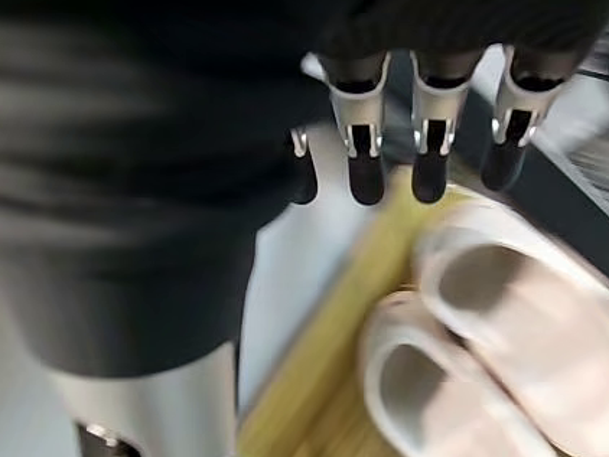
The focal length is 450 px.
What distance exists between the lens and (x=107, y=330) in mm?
58

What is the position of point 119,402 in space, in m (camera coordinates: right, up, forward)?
(-0.026, -0.024, 0.062)

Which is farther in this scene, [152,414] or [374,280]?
[374,280]

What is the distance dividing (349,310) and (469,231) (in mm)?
133

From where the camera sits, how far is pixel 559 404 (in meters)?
0.253

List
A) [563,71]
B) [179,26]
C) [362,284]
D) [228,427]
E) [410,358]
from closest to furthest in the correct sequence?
[179,26]
[228,427]
[563,71]
[410,358]
[362,284]

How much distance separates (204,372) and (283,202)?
0.028 m

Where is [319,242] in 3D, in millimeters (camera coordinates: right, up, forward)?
(15, -14, 429)

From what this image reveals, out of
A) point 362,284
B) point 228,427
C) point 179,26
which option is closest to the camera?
point 179,26

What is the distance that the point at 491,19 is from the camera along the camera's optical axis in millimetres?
70

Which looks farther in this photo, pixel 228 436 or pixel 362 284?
pixel 362 284

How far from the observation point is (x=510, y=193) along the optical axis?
186 millimetres

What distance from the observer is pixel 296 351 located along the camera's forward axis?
0.417 metres

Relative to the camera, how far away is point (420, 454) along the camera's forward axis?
0.303 metres

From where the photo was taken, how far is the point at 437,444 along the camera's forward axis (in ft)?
1.023

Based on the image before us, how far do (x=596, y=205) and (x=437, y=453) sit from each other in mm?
207

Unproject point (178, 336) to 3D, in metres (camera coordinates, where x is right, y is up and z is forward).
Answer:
(-0.017, -0.015, 0.061)

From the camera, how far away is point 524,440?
0.254 meters

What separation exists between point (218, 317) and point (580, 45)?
0.077 m

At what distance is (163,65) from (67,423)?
1.574ft

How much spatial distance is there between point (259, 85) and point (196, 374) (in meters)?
0.040

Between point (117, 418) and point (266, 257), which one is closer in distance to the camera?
point (117, 418)

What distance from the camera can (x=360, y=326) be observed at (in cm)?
41.3
